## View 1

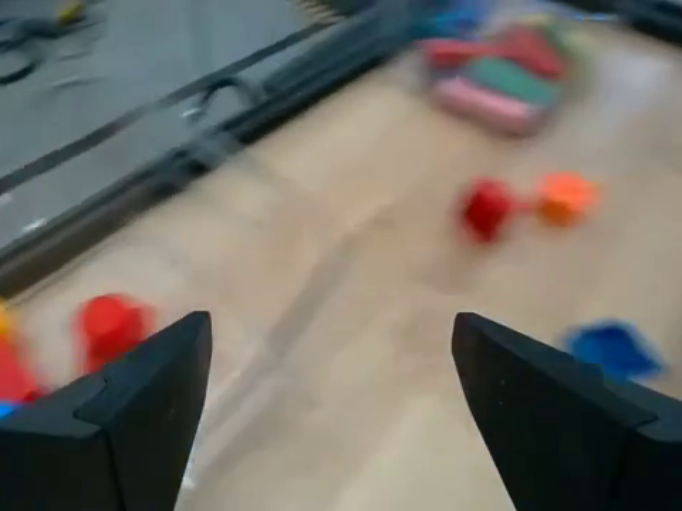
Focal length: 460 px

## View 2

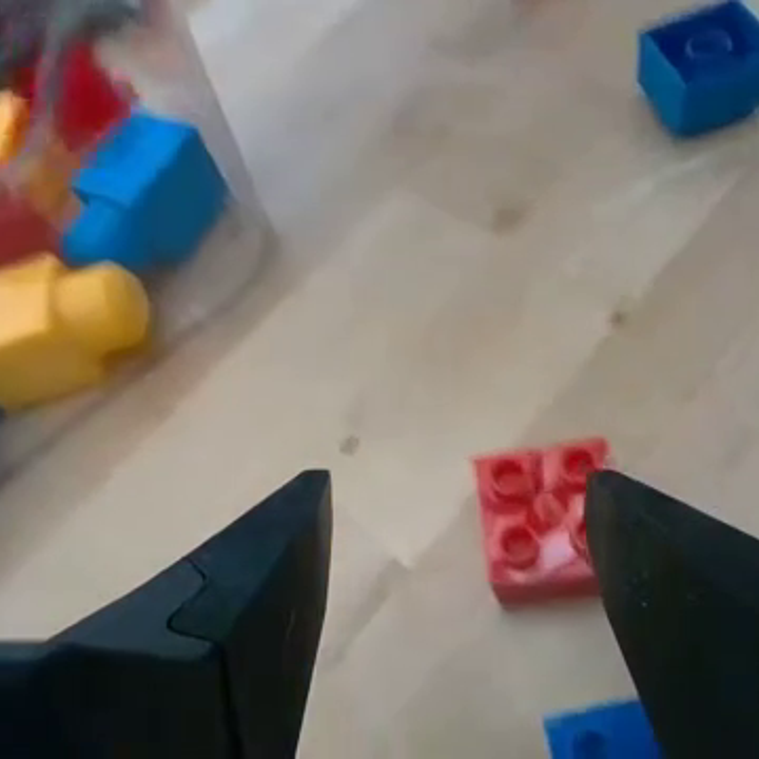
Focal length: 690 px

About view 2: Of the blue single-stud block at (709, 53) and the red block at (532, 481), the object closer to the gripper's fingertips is the red block.
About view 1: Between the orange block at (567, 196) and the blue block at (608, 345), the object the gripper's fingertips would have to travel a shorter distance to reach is the blue block.
